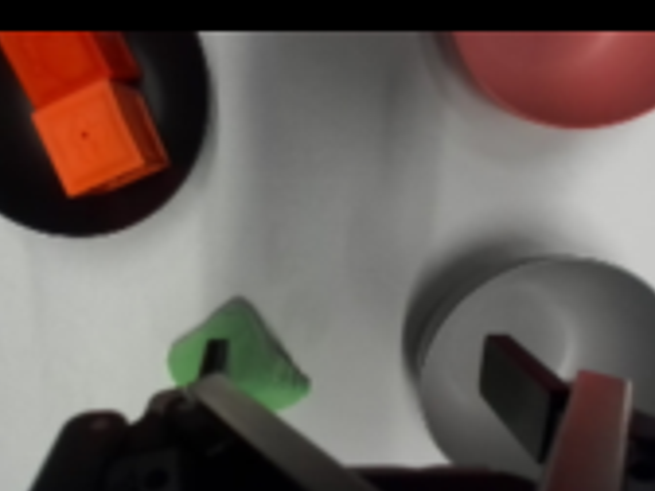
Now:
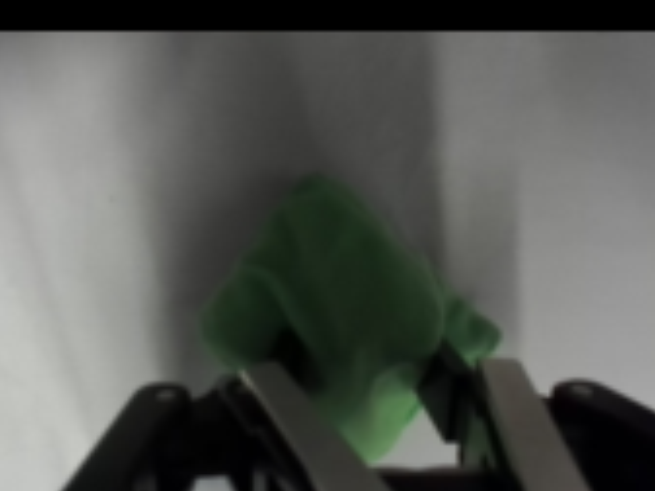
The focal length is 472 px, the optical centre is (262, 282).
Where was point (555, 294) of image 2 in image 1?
[340, 377]
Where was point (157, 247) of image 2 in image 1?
[160, 321]
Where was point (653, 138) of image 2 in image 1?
[388, 317]
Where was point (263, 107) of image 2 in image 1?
[219, 272]
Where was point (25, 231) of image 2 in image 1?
[101, 303]
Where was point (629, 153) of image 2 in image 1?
[377, 321]
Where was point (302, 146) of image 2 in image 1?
[233, 291]
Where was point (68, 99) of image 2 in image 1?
[135, 253]
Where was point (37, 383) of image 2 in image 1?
[88, 372]
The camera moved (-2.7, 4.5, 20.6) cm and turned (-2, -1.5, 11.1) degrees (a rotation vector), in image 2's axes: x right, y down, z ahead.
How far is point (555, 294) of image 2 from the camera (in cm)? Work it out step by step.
In image 1: (340, 377)
Lens distortion: small
With the camera's turn undone = (340, 377) rotated by (2, 1.5, -11.1) degrees = (367, 343)
Parallax in x = 367 - 555 = -188 px
Pixels from centre = 367 - 262 = 105 px
Depth = (focal length × move right - pixels from centre × move ahead) / parallax = (472 × (-2.7) - 105 × 20.6) / (-188) = (-1274.4 - 2163) / (-188) = -3437.4 / (-188) = 18.3 cm
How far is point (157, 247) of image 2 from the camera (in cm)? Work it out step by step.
In image 1: (160, 321)
Lens distortion: small
With the camera's turn undone = (160, 321) rotated by (2, 1.5, -11.1) degrees = (181, 322)
Parallax in y = 322 - 247 = 75 px
Pixels from centre = 322 - 282 = 40 px
Depth = (focal length × move down - pixels from centre × move ahead) / parallax = (472 × 4.5 - 40 × 20.6) / 75 = (2124 - 824) / 75 = 1300 / 75 = 17.3 cm
